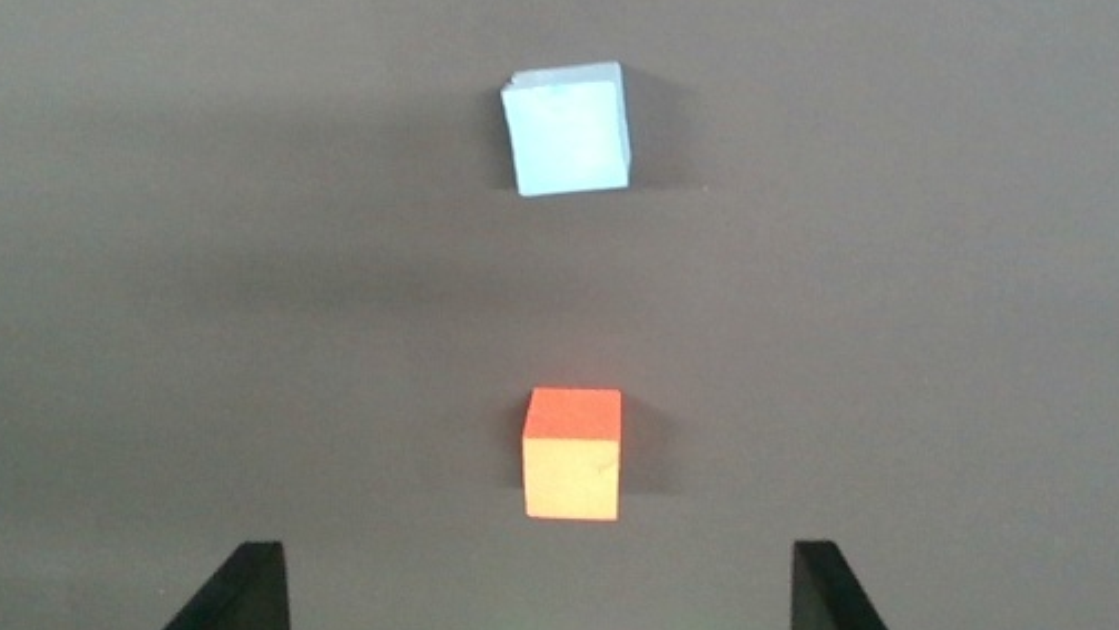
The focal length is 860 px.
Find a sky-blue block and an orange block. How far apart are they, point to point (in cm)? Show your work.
Sky-blue block: pixel (566, 119), depth ≈ 47.0 cm
Orange block: pixel (577, 421), depth ≈ 56.9 cm
Gap in the image plane ≈ 18.3 cm
Depth gap = 56.9 - 47.0 = 9.9 cm
Total distance = √(gap in the image plane² + depth gap²) = √(18.3² + 9.9²) = 20.8 cm
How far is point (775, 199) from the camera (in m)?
0.538
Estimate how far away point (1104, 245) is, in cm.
53.3
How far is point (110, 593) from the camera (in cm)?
70.5
